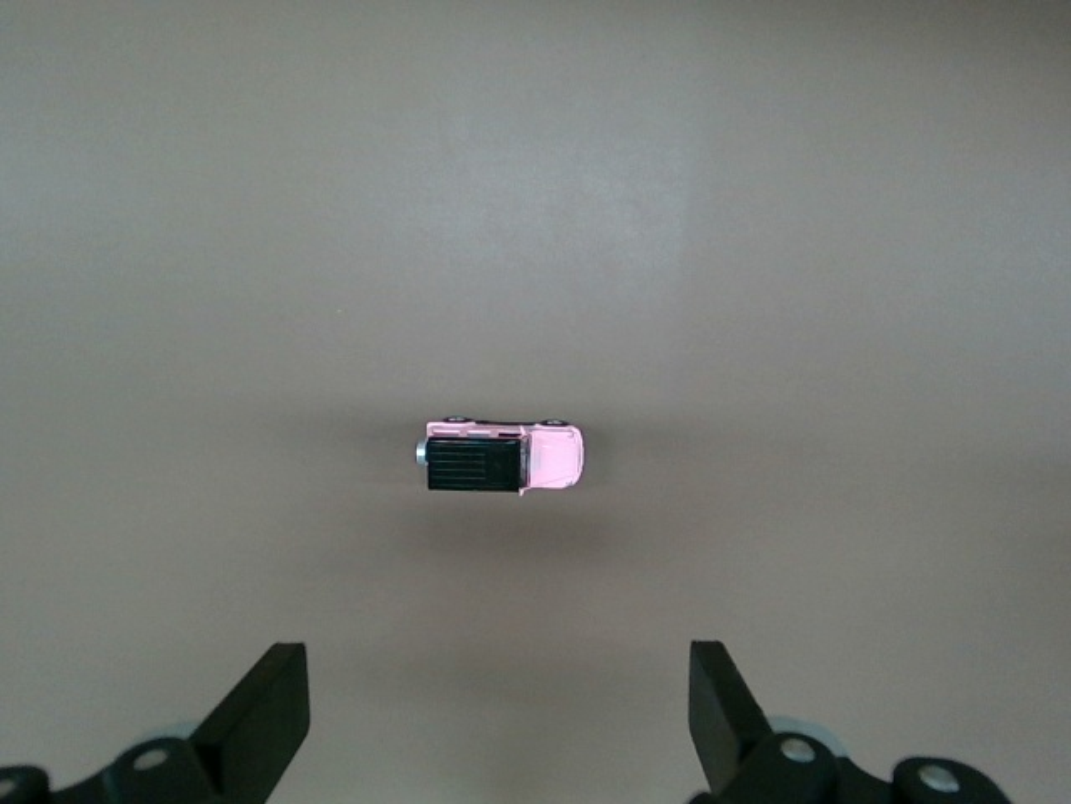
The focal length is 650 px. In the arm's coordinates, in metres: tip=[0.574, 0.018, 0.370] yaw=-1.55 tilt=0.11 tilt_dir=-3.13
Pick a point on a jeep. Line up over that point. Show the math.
Jeep: at (501, 458)
Going straight down, the gripper lands at: (528, 393)
Gap right in the image ≈ -0.021 m
Gap up in the image ≈ -0.040 m
Image right, in the arm's axes = (cos(yaw), sin(yaw)) = (cos(-1.55), sin(-1.55)) = (0.021, -1.000)
Image up, in the arm's axes = (-sin(yaw), cos(yaw)) = (1.000, 0.021)
Move = gap right · image right + gap up · image up = -0.021 · (0.021, -1.000) + (-0.040) · (1.000, 0.021) = (-0.040, 0.020) m
Target = tip + move = (0.574, 0.018) + (-0.040, 0.020) = (0.534, 0.038) m
Distance to move = √((-0.040)² + 0.020²) = 0.045 m
Lined up before the move (within 0.02 m)? 0.045 ≥ 0.02, so no
